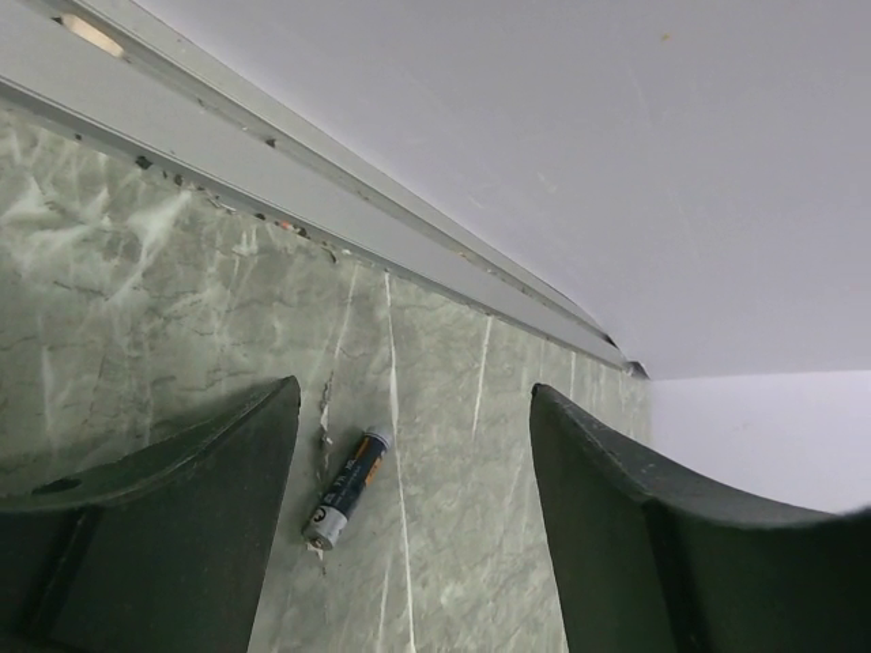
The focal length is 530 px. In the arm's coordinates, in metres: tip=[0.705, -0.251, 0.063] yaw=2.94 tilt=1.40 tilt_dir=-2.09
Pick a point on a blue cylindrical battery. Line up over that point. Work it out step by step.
Blue cylindrical battery: pixel (331, 516)
Spot straight below the gripper: (319, 403)
Error right in the image ~ 0.005 m
Error up in the image ~ -0.034 m
Image right, in the arm's axes = (cos(yaw), sin(yaw)) = (cos(2.94), sin(2.94)) = (-0.980, 0.200)
Image up, in the arm's axes = (-sin(yaw), cos(yaw)) = (-0.200, -0.980)
Move = error right * image right + error up * image up = 0.005 * (-0.980, 0.200) + (-0.034) * (-0.200, -0.980) = (0.002, 0.034) m
Goal = tip + move = (0.705, -0.251) + (0.002, 0.034) = (0.707, -0.217) m
Distance to move = sqrt(0.002**2 + 0.034**2) = 0.034 m
Already lined up (within 0.02 m)? 0.034 >= 0.02, so no
